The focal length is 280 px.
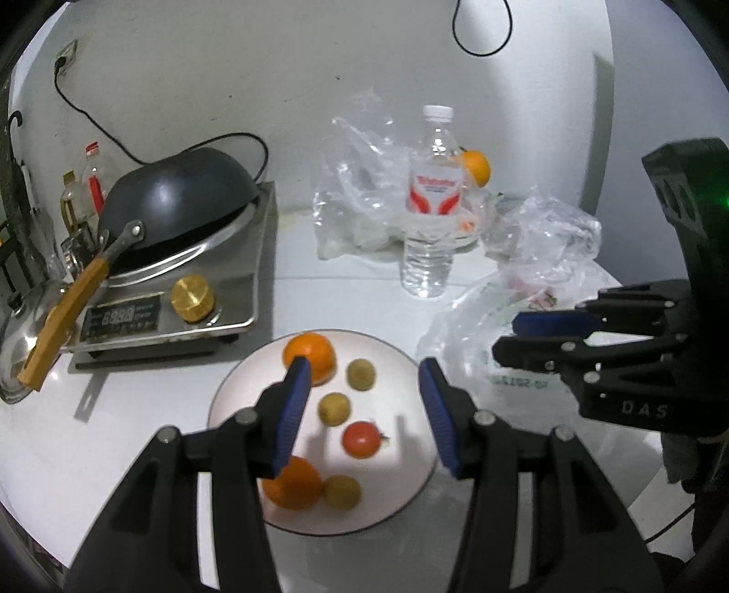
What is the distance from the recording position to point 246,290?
0.789ft

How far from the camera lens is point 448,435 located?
0.07 m

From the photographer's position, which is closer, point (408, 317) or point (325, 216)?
point (408, 317)

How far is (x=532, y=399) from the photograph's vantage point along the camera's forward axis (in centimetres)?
21.8

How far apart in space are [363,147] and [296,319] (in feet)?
0.75

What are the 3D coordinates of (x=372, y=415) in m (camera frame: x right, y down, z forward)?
(0.008, 0.098, 0.212)

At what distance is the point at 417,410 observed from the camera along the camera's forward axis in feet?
0.67

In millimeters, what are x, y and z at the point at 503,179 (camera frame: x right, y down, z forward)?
(387, -316, 650)

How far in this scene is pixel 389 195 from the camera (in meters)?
0.34

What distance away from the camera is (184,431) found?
7.64 inches

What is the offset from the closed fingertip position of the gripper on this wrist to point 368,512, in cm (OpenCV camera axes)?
(0.4, 10.5, 0.9)

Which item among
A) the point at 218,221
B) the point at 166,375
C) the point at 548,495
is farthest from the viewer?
the point at 218,221

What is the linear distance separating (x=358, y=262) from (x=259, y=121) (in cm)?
38.4

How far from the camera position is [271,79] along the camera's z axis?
1.395 ft

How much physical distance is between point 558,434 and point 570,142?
0.95 metres

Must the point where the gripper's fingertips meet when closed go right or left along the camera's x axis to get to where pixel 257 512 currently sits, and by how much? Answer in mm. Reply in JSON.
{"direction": "left", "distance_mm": 24}

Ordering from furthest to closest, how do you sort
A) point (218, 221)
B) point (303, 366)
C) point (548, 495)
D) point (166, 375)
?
point (218, 221)
point (166, 375)
point (303, 366)
point (548, 495)

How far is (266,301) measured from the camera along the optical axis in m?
0.34

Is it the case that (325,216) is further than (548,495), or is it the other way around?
(325,216)

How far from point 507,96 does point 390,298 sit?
63.2 cm

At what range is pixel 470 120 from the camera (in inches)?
21.40

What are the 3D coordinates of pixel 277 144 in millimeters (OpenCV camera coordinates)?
(-182, -320, 515)

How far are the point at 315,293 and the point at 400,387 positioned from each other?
0.18 m

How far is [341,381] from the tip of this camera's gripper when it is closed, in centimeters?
11.7

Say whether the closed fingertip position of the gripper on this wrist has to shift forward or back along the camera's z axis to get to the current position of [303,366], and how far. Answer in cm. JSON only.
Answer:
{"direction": "back", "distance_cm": 2.0}

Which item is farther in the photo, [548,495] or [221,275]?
[221,275]

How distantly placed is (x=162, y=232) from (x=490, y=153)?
72.3cm
